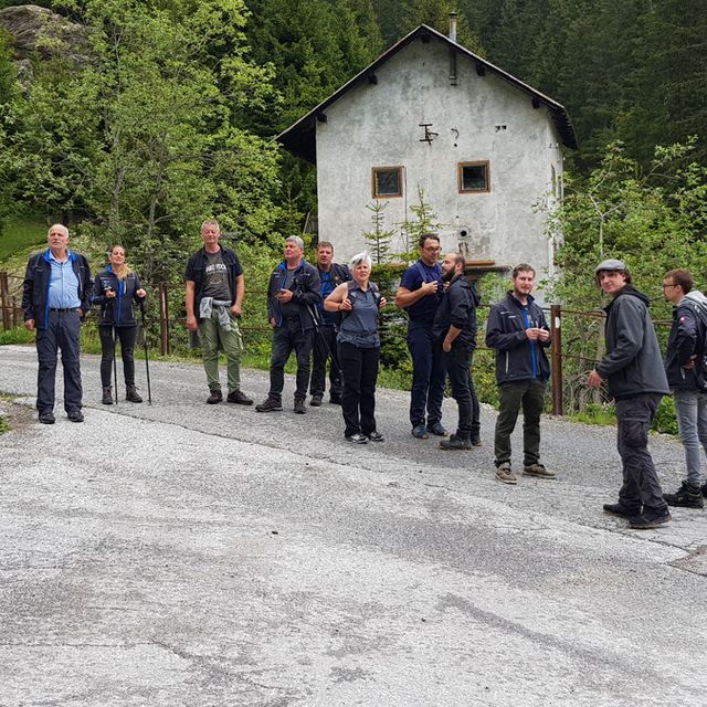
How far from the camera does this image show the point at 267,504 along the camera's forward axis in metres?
7.51

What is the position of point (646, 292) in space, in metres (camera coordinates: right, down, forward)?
(4.67, -0.98, 16.27)

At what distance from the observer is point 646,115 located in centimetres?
4481

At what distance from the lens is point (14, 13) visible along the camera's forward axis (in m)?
52.5

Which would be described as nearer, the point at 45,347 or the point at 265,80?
the point at 45,347

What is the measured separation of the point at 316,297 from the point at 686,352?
455 cm

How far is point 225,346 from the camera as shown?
11594 mm

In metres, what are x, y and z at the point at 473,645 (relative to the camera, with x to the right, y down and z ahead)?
(0.57, 1.39, 4.86)

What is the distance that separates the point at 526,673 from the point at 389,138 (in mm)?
27646

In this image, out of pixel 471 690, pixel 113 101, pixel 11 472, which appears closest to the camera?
pixel 471 690

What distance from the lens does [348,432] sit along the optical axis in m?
10.0

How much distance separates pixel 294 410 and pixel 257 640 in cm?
674

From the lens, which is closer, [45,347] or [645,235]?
[45,347]

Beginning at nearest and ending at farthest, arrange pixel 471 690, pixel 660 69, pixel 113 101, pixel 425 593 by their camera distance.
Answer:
pixel 471 690 → pixel 425 593 → pixel 113 101 → pixel 660 69

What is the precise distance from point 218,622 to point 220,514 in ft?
7.11

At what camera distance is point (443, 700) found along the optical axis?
4.21 m

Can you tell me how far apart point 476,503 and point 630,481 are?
1147 millimetres

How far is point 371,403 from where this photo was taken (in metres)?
10.0

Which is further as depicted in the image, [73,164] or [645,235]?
[73,164]

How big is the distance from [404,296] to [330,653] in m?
5.59

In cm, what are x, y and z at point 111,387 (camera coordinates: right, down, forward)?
(-280, 39, 1180)

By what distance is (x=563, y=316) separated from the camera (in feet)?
52.6

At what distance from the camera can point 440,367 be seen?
10352 millimetres
